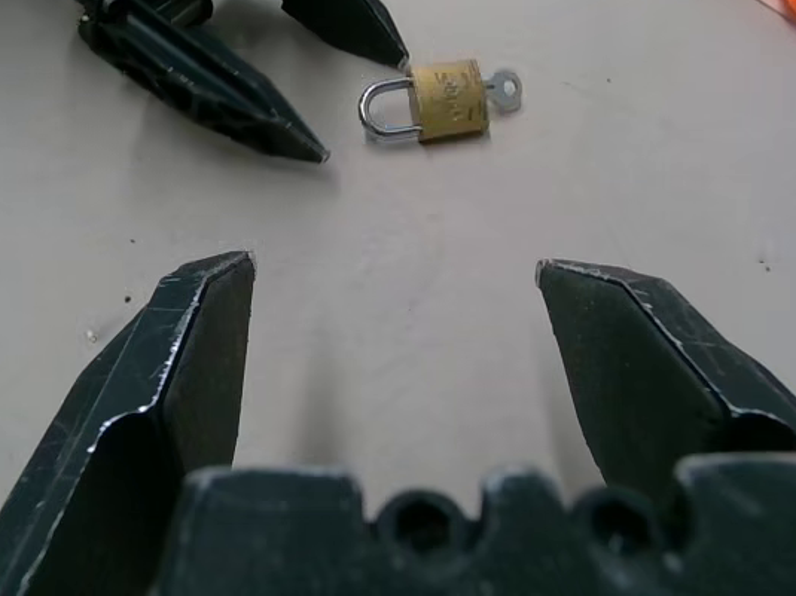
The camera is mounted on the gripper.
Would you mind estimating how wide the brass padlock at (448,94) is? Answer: About 0.9 inches
